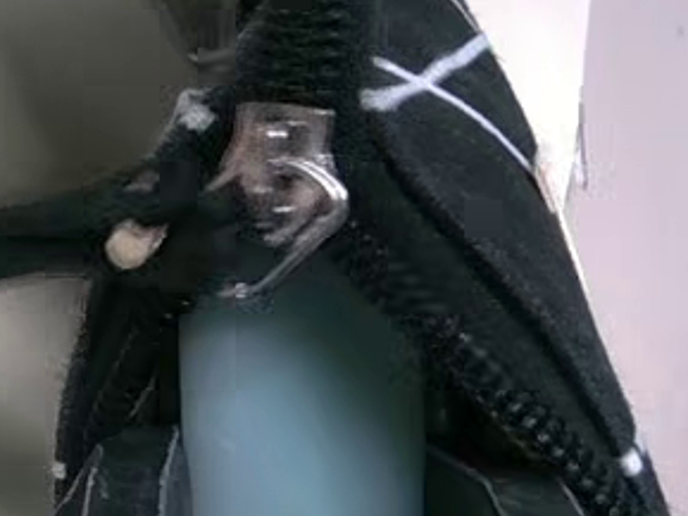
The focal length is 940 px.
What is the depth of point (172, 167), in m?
0.077
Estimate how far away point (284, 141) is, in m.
0.073
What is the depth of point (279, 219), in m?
0.074
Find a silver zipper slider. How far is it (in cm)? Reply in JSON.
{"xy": [279, 167], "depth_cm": 7.3}
